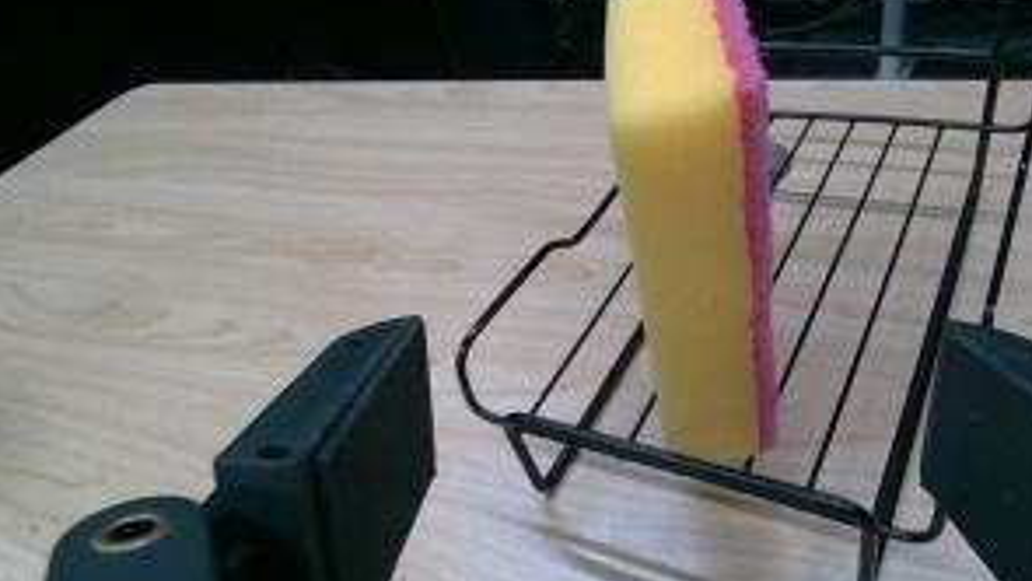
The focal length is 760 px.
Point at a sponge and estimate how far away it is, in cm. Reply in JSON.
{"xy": [683, 71], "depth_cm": 14.6}
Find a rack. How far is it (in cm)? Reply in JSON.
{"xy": [879, 176], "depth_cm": 34.4}
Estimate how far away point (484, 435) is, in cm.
28.3
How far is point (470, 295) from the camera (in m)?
0.344
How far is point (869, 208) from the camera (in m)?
0.329
